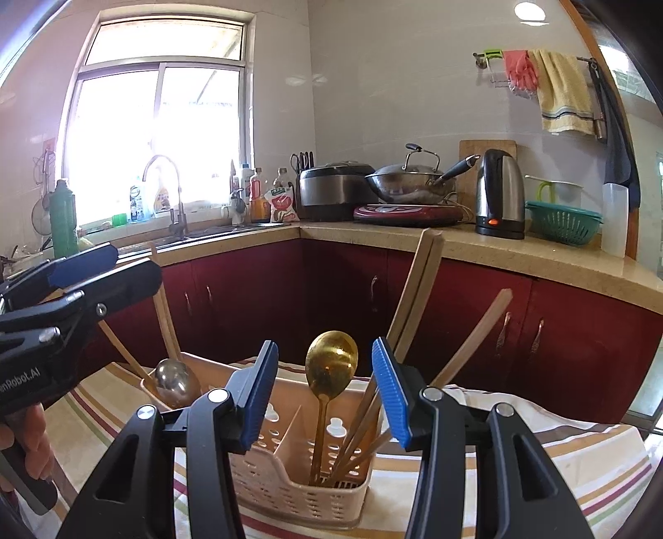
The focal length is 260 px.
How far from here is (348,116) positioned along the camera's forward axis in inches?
49.61

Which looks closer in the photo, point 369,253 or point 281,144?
point 369,253

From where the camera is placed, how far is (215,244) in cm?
67.6

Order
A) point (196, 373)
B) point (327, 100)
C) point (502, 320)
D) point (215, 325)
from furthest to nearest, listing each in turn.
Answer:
1. point (327, 100)
2. point (215, 325)
3. point (502, 320)
4. point (196, 373)

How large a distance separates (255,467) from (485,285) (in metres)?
0.497

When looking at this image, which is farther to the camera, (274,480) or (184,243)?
(184,243)

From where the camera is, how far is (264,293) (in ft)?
2.713

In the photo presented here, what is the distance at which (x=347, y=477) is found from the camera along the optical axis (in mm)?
196

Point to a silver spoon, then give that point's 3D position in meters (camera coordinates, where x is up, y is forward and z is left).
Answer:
(176, 384), at (-0.082, 0.172, 0.121)

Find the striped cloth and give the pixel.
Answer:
[560,456]

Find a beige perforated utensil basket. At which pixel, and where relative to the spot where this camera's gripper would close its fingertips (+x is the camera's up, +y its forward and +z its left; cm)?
(290, 489), offset (-10.4, 0.1, 2.3)

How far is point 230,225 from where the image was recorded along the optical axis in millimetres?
1197

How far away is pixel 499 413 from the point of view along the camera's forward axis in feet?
0.185

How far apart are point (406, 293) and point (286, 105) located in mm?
1668

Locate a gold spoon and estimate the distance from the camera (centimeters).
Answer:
(332,365), 16.6 centimeters

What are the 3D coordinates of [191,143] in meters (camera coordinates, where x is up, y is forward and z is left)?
(0.784, 1.116, 0.733)

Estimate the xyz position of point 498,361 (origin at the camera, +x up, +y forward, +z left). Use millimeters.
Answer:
(-167, 434, -379)

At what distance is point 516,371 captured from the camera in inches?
15.98

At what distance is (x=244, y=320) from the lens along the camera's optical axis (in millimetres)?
791

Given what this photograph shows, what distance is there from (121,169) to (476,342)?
1483mm

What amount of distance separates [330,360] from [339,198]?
84.2 cm
